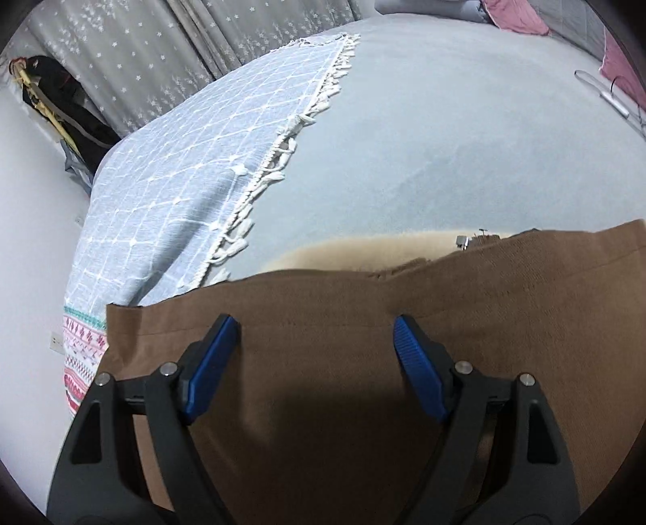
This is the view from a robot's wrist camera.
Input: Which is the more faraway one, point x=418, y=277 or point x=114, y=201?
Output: Point x=114, y=201.
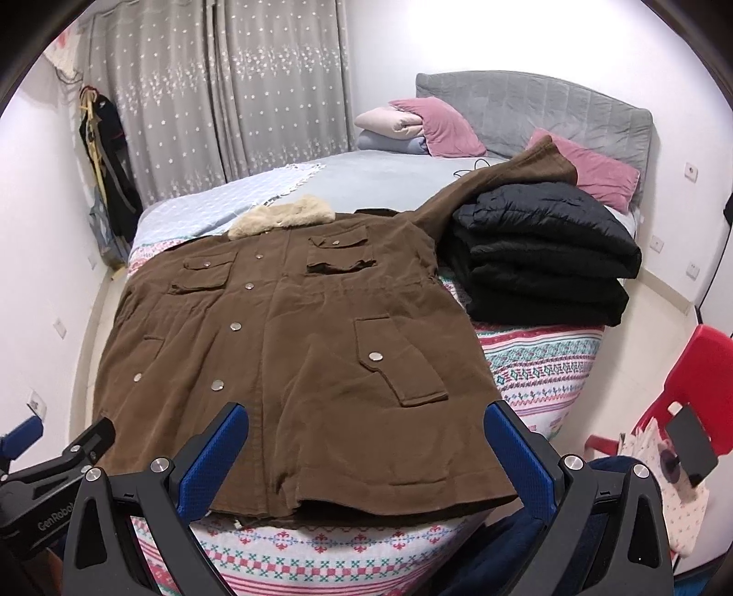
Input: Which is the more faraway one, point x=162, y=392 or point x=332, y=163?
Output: Point x=332, y=163.
